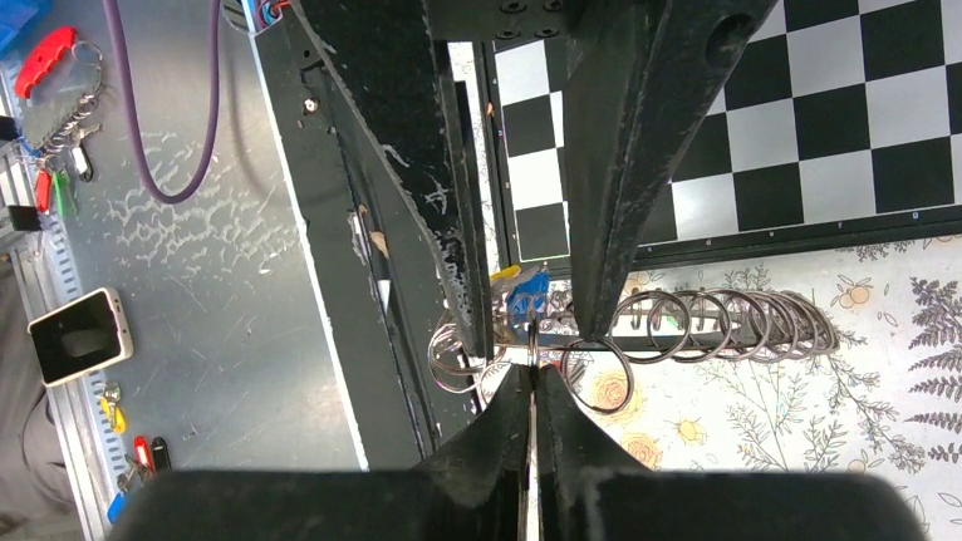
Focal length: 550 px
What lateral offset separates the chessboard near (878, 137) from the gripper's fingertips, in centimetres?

18.3 centimetres right

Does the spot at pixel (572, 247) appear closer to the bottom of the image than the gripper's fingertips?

no

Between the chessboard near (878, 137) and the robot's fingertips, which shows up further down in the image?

the robot's fingertips

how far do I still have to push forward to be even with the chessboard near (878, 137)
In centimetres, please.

17.3 centimetres

